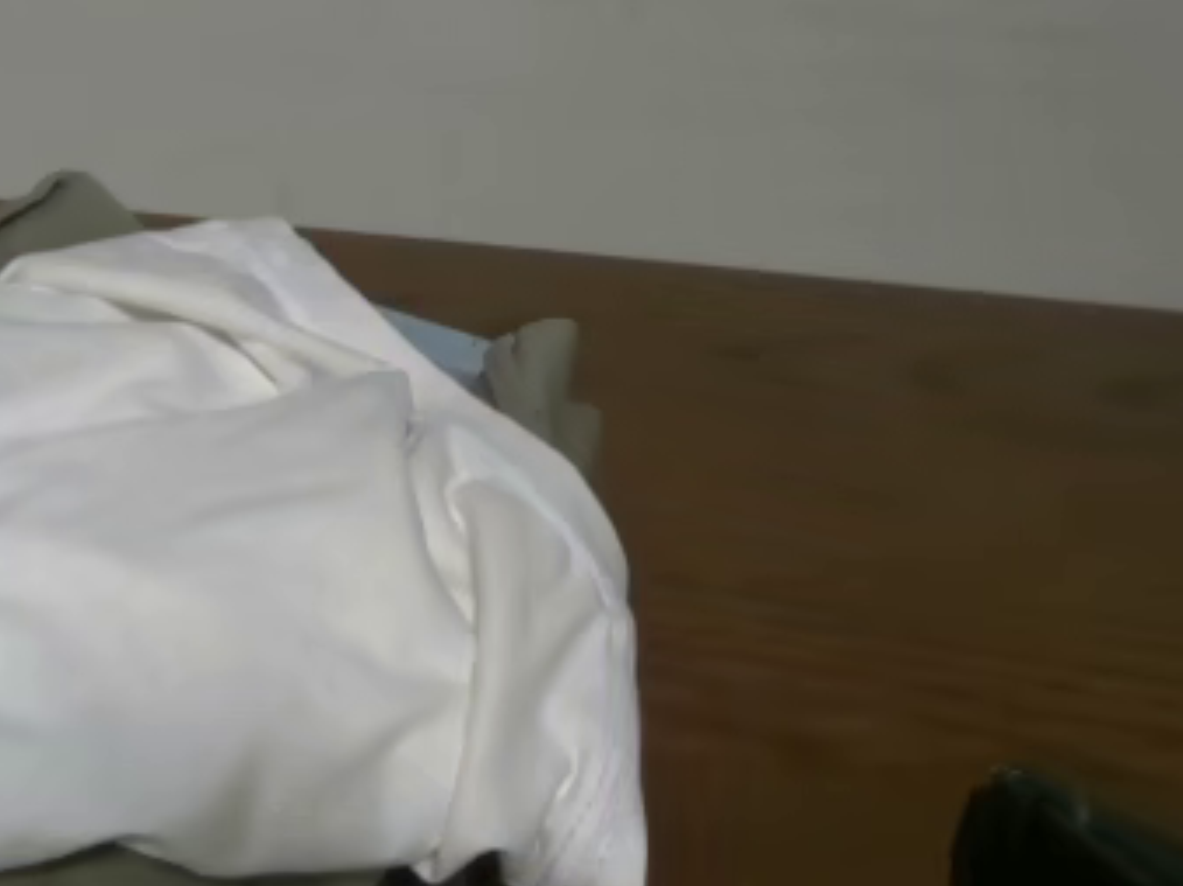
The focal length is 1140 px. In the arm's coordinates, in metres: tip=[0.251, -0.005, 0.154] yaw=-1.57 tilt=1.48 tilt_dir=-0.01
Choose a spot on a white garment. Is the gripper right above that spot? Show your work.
White garment: pixel (68, 544)
Where the gripper would land: below the picture
Offset right in the picture: about -0.061 m
Offset up in the picture: about 0.107 m
Picture right, in the arm's axes = (cos(yaw), sin(yaw)) = (cos(-1.57), sin(-1.57)) = (0.001, -1.000)
Picture up, in the arm's axes = (-sin(yaw), cos(yaw)) = (1.000, 0.001)
Move = offset right * picture right + offset up * picture up = -0.061 * (0.001, -1.000) + 0.107 * (1.000, 0.001) = (0.107, 0.061) m
Goal = tip + move = (0.251, -0.005) + (0.107, 0.061) = (0.358, 0.056) m
Length of the move = sqrt(0.107^2 + 0.061^2) = 0.123 m
Lined up (within 0.02 m)? 0.123 >= 0.02, so no
